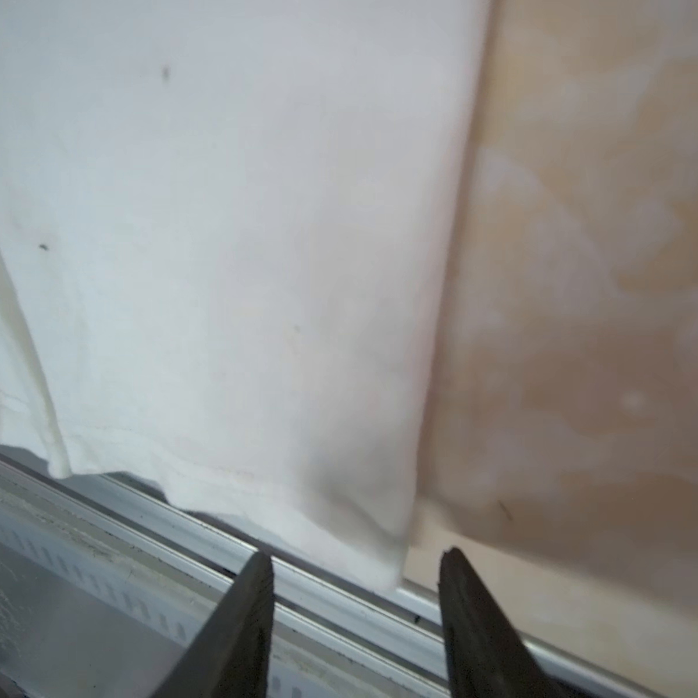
### How much must you move, and which ways, to put your fingers on the cloth located at column 125, row 209?
4.7 cm left, 7.5 cm up, 2.6 cm forward.

